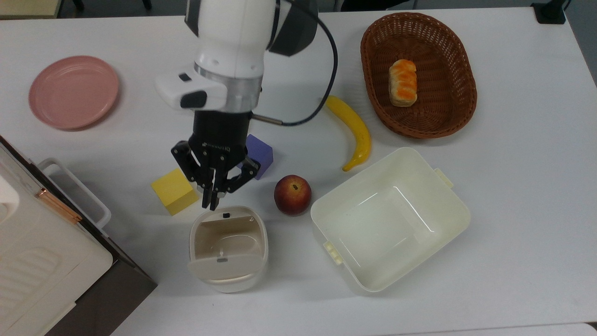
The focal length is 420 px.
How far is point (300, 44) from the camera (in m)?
0.583
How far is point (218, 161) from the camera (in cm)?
58.2
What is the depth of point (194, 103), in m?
0.494
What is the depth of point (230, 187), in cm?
60.9
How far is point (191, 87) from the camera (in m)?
0.487
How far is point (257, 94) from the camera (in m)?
0.535
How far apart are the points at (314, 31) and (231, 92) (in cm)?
16.6
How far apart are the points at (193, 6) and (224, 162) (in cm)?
20.4
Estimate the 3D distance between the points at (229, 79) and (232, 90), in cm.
1.5
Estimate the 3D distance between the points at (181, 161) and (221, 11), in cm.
23.3
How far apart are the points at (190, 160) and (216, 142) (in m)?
0.086
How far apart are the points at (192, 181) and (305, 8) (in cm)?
29.3
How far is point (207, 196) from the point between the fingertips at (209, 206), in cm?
2.2
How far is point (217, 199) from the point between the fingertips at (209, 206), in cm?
2.7
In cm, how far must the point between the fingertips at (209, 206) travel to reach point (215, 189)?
4.6
